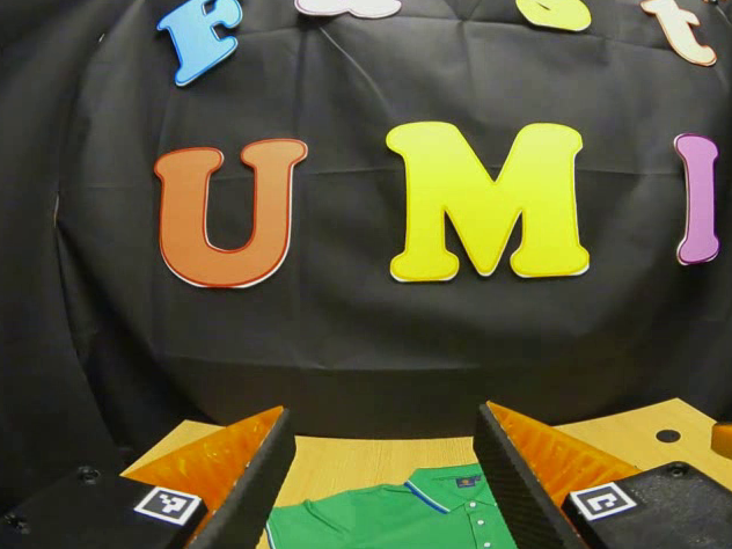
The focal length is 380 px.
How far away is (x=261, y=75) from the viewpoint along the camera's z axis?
616 millimetres

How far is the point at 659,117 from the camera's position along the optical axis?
0.487 metres

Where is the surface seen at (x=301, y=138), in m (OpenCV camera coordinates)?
(-0.118, -0.274, 0.613)

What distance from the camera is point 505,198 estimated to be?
55.8cm

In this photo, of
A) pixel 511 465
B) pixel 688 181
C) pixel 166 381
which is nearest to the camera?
pixel 511 465

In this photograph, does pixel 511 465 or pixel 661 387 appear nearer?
pixel 511 465

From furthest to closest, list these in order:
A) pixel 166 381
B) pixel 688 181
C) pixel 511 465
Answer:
pixel 166 381 → pixel 688 181 → pixel 511 465

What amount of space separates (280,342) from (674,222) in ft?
2.505

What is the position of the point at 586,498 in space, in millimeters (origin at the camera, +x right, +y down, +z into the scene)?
(51, 62, 61)

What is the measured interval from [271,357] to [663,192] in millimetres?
796

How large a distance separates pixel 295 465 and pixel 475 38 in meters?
0.945

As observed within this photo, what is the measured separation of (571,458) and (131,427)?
87.2 cm

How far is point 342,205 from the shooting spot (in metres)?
0.602

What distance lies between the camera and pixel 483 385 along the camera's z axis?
595 millimetres

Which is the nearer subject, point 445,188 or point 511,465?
point 511,465

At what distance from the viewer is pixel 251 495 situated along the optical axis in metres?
0.089

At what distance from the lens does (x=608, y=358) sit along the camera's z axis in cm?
56.9

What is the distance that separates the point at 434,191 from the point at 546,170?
19.7 cm

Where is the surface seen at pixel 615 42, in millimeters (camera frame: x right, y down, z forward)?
(525, -564, 501)

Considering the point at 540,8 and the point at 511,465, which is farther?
the point at 540,8

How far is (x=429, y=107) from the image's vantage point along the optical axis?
57.6cm

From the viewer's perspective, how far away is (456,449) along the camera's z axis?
1.848 feet

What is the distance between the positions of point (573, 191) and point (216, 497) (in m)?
0.648
